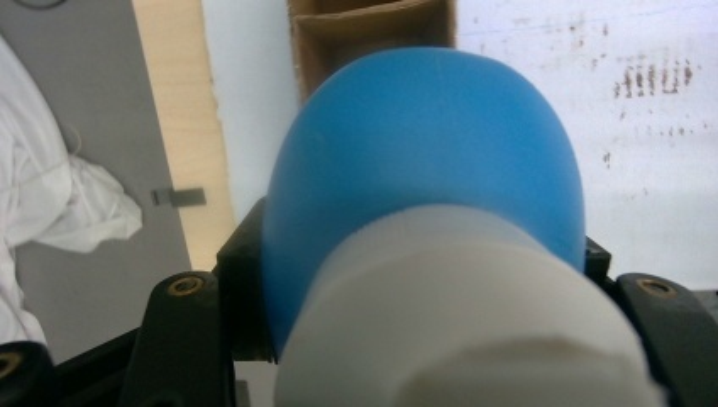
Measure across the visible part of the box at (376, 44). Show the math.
Physical span ≈ 9.8 cm
Edge pixels: (293, 51), (452, 39)
Apparent span = √((452 − 293)² + (51 − 39)²) = 159 px
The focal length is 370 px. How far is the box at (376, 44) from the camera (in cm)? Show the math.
Depth = focal length × physical span / apparent span = 370 × 9.8 / 159 = 22.8 cm
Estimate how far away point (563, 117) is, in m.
0.382
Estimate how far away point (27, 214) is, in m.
1.162
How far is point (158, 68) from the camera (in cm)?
41.6
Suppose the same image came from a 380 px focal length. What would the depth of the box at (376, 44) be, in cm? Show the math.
Depth = focal length × physical span / apparent span = 380 × 9.8 / 159 = 23.4 cm
